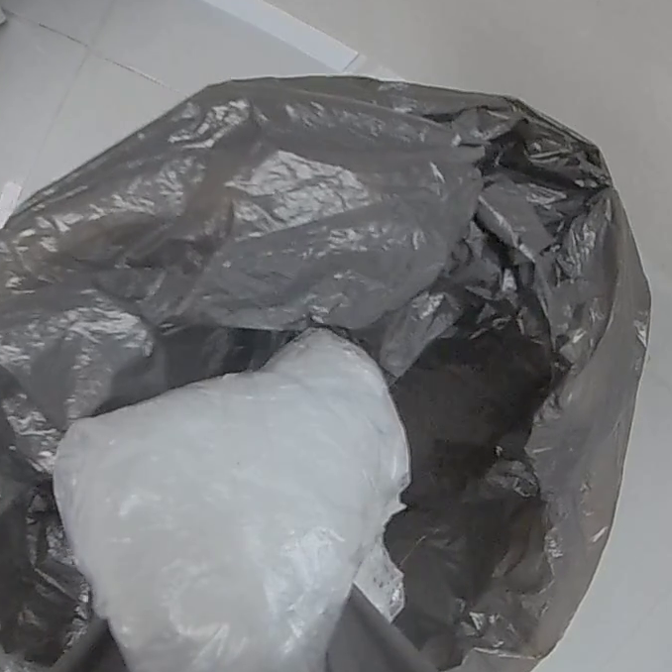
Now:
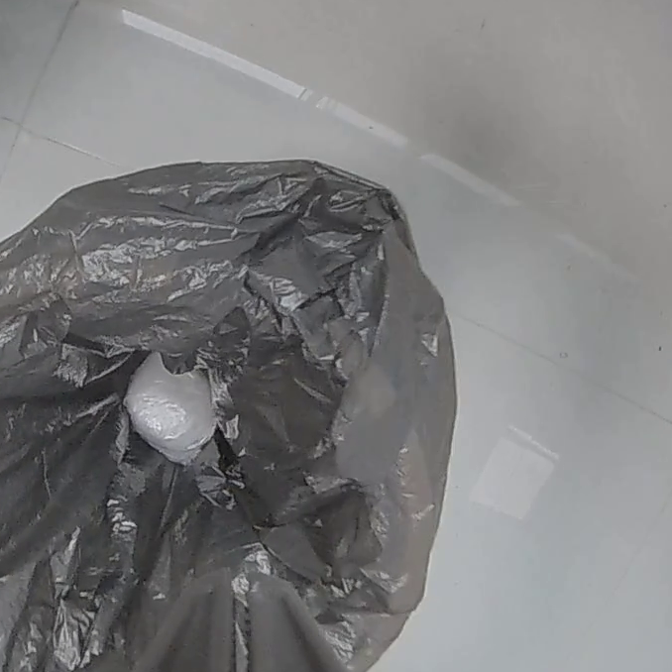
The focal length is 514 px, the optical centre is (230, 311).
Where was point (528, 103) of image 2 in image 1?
[637, 86]
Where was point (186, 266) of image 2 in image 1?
[388, 191]
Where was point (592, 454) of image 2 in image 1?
[656, 464]
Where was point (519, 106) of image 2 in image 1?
[628, 88]
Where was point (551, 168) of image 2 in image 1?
[653, 158]
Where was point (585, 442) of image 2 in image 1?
[651, 451]
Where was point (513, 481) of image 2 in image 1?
hidden
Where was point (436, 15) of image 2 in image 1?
out of view
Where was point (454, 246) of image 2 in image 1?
hidden
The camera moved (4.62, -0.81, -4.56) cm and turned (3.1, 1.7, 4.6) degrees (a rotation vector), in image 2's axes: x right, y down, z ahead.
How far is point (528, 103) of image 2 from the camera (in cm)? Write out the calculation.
Same point in image 1: (637, 86)
Lens distortion: too large to triangulate
Depth ≈ 40.4 cm
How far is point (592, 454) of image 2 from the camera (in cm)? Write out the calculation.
Same point in image 1: (656, 464)
Lens distortion: too large to triangulate
Depth ≈ 46.2 cm
